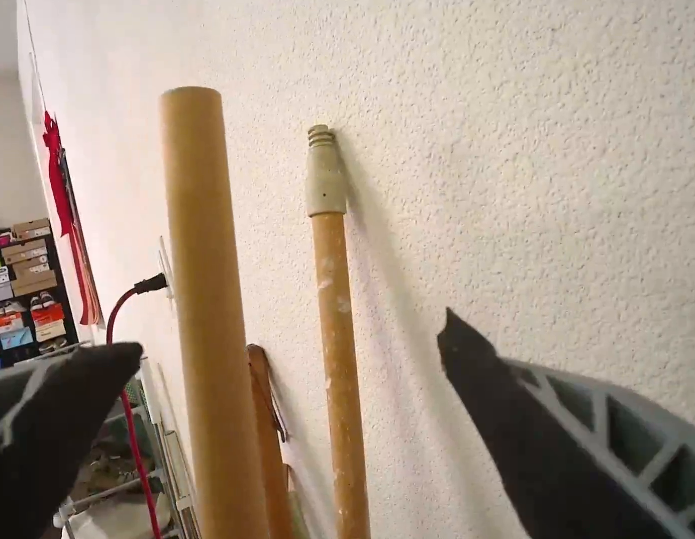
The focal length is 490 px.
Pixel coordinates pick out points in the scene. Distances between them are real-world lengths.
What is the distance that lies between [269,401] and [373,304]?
25.0cm

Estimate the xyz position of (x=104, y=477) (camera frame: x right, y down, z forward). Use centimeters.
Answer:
(-62.2, 55.4, 120.4)

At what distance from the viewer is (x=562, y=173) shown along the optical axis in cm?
24.7

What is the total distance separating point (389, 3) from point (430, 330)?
8.77 inches

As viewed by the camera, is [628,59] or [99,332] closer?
[628,59]

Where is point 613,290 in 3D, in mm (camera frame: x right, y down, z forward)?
(130, 11, 242)

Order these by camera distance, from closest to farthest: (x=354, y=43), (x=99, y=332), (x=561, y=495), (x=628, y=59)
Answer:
(x=561, y=495) → (x=628, y=59) → (x=354, y=43) → (x=99, y=332)

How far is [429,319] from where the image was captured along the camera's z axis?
35.1 centimetres

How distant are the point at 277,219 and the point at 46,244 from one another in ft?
11.385

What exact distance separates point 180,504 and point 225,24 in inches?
44.10

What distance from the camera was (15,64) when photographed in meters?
3.253

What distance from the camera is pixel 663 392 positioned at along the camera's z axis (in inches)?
9.18

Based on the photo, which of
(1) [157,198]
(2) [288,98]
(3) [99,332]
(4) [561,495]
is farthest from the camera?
(3) [99,332]

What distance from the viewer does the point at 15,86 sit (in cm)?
338.6

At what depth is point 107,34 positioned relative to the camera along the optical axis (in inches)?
33.88

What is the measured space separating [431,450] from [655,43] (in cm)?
30.8

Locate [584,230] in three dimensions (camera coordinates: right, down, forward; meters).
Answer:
(0.118, -0.018, 0.245)

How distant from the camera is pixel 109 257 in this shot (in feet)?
4.438

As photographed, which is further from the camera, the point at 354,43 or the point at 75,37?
the point at 75,37

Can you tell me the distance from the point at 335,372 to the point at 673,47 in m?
0.273

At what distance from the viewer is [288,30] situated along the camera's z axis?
393 millimetres

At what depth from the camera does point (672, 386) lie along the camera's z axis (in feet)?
0.752

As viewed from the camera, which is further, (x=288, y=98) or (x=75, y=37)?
(x=75, y=37)
